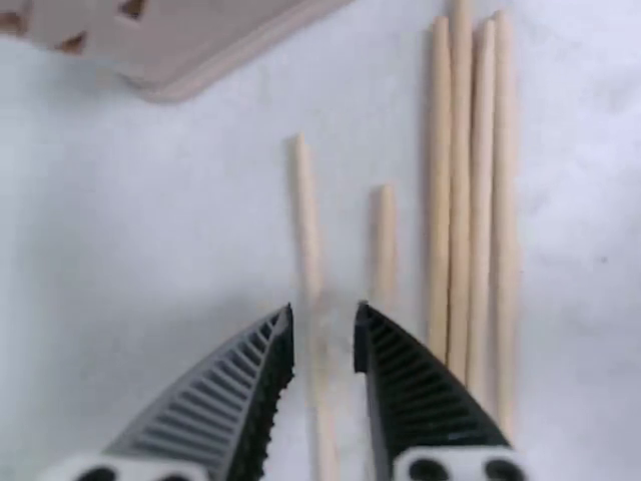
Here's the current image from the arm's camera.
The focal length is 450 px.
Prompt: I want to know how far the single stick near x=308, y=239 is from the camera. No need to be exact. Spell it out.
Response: sixteen centimetres

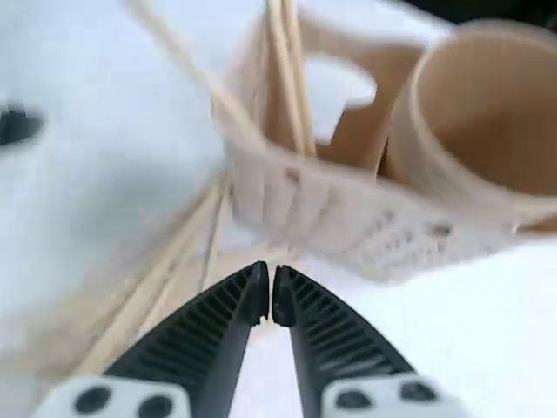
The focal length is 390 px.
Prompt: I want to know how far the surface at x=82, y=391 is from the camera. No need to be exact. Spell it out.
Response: seven centimetres

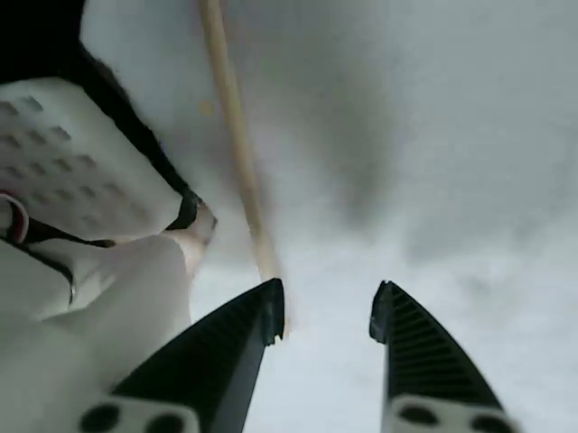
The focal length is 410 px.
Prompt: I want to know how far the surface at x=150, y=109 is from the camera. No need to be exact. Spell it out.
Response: fifteen centimetres

